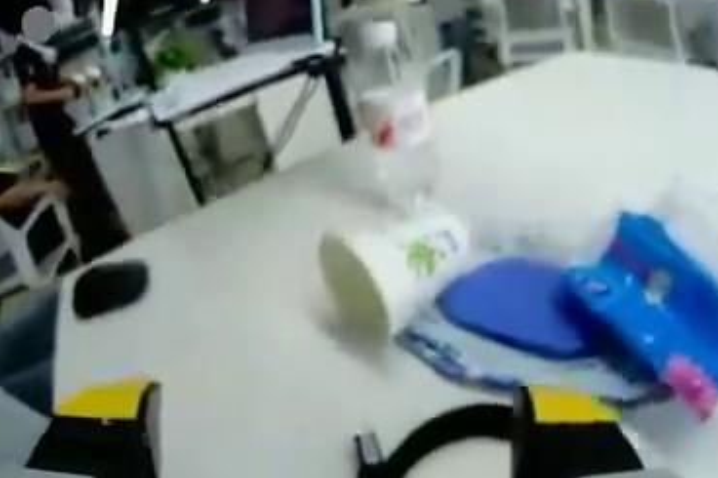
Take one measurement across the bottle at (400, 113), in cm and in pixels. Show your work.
Real size: about 6.3 cm
Edge pixels: (362, 122), (427, 108)
Size in the image = sqrt((427 - 362)^2 + (122 - 108)^2) = 66 px
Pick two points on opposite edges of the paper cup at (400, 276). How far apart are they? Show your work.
Real size: about 5.4 cm
Edge pixels: (389, 227), (409, 316)
Size in the image = sqrt((409 - 389)^2 + (316 - 227)^2) = 91 px
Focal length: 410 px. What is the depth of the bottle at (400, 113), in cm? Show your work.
Distance = focal length * real size / size in the image = 410 * 6.3 / 66 = 39.1 cm
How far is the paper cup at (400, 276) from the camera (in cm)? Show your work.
Distance = focal length * real size / size in the image = 410 * 5.4 / 91 = 24.3 cm
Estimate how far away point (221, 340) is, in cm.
30.0
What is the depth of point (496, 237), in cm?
30.7
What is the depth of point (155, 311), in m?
0.35
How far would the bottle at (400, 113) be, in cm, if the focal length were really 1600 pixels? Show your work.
Distance = focal length * real size / size in the image = 1600 * 6.3 / 66 = 152.7 cm
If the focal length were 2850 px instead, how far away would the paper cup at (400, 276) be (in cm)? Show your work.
Distance = focal length * real size / size in the image = 2850 * 5.4 / 91 = 169.1 cm
